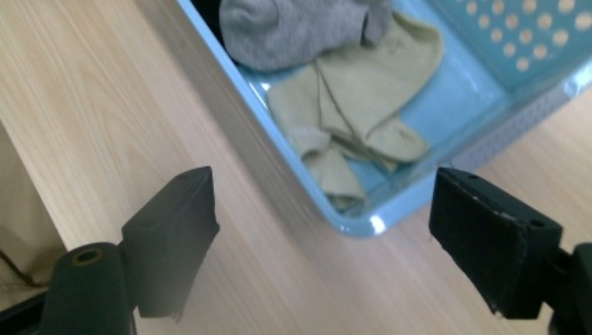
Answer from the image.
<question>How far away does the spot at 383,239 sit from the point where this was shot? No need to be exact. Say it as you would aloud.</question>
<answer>two hundred twenty-four millimetres</answer>
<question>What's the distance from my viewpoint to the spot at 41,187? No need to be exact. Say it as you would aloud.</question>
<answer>two hundred twenty-five millimetres</answer>
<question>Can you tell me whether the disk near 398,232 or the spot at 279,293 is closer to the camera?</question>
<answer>not in view</answer>
